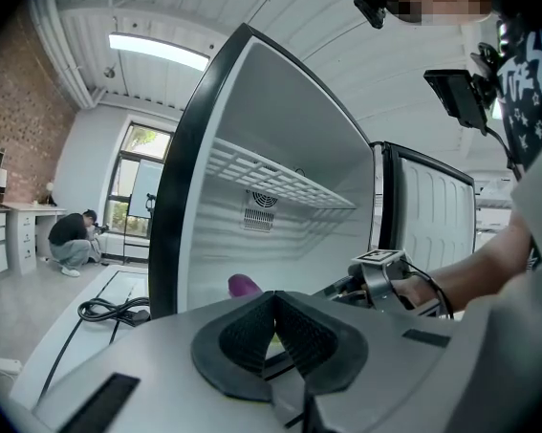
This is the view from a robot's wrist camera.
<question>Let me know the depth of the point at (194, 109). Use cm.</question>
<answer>9.4 cm</answer>
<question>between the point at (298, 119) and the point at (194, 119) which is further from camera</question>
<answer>The point at (298, 119)</answer>
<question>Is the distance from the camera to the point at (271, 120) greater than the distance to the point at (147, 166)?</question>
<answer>No</answer>
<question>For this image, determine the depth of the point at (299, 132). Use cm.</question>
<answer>30.0 cm</answer>
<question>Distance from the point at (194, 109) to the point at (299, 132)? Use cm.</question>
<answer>26.4 cm</answer>
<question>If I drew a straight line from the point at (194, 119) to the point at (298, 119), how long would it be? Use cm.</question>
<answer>24.0 cm</answer>
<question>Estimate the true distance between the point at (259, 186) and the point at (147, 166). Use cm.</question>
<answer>257.6 cm</answer>
